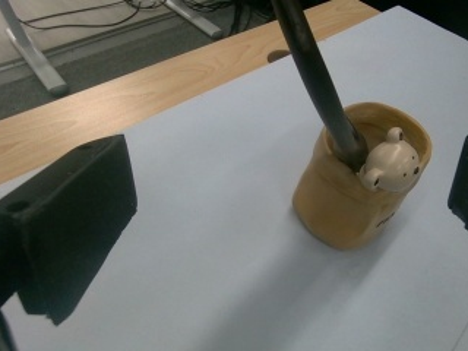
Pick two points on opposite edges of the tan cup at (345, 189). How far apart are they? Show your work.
Physical size ≈ 10.7 cm
Edge pixels: (316, 235), (399, 110)
Apparent size = √((399 − 316)² + (235 − 110)²) = 150 px
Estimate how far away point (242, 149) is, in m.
0.289
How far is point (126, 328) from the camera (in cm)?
19.0
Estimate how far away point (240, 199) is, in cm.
25.6
